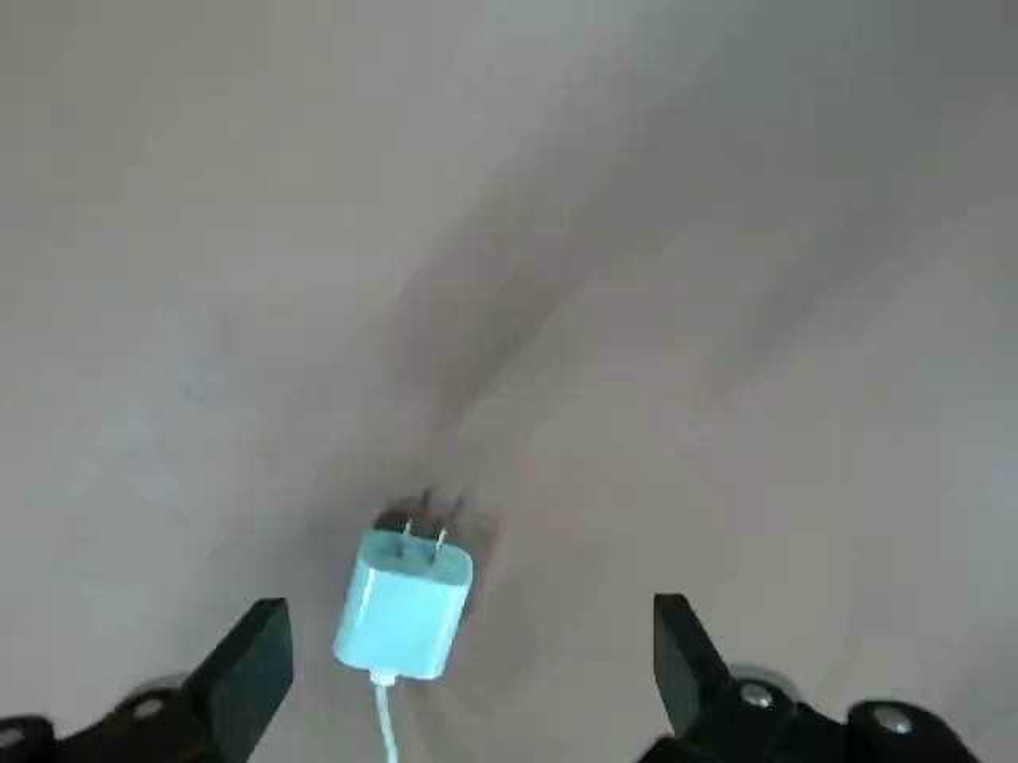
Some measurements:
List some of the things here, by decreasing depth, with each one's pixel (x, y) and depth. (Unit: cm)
1. white cable: [382, 682]; 23.8 cm
2. white charger plug: [407, 592]; 21.7 cm

